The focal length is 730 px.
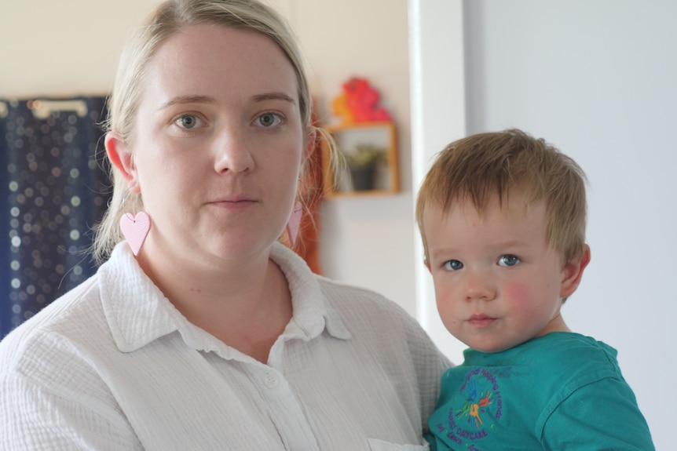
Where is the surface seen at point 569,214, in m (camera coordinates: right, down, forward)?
(0.38, -0.02, 1.22)

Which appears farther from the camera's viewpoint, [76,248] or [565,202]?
[76,248]

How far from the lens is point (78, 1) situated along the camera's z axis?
462 cm

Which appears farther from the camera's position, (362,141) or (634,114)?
(362,141)

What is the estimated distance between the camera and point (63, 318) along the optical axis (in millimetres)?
1094

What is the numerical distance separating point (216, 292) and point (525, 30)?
1148 mm

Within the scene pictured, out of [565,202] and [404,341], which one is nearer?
[565,202]

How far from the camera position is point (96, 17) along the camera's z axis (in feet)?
15.2

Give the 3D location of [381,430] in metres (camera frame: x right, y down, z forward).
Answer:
(0.08, 0.36, 1.28)

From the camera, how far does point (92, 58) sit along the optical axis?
4.64 meters

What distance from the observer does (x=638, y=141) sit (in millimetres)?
1834

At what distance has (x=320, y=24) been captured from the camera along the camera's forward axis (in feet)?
15.0

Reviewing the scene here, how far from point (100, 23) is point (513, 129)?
393 cm

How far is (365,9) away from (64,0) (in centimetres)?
191

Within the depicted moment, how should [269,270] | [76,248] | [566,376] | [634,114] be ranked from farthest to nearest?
[76,248] → [634,114] → [269,270] → [566,376]

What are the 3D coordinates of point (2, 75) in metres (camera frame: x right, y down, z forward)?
(-2.14, -0.96, 4.66)

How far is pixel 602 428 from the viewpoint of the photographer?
1033 mm

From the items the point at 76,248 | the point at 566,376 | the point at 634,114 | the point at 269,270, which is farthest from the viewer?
the point at 76,248

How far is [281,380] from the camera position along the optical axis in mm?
1188

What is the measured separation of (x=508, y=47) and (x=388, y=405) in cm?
107

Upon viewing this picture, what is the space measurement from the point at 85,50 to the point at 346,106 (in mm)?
1723

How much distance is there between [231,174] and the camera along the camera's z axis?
1140 mm

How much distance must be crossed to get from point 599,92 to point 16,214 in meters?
3.60
